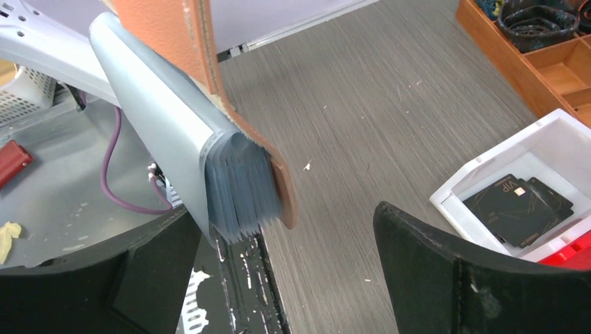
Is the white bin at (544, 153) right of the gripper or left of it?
right

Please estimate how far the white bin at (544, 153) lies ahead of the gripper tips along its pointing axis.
around 191 millimetres

